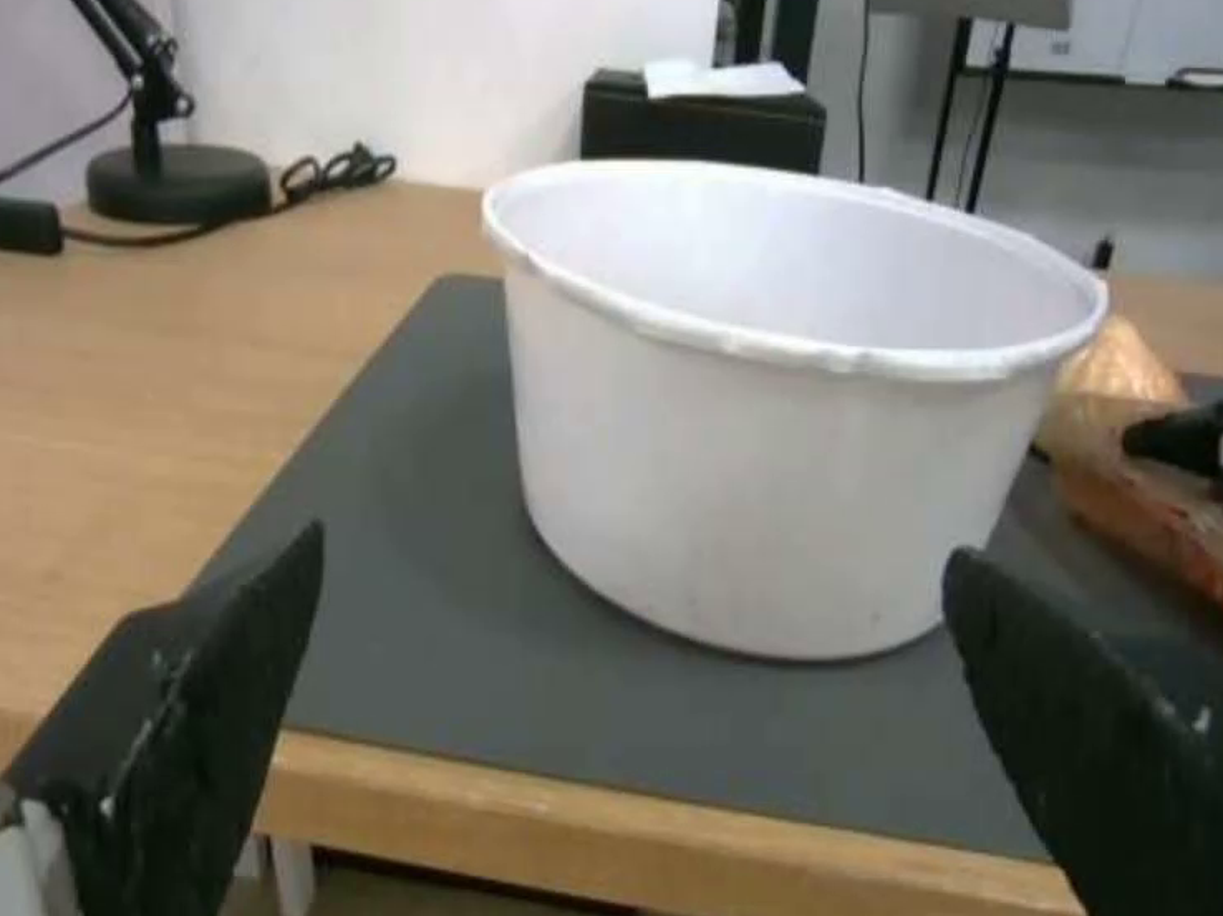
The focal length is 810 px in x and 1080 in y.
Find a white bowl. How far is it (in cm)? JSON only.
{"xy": [786, 375], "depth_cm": 22.5}
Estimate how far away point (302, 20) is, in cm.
82.9
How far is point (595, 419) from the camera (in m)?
0.261
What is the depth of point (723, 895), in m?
0.233
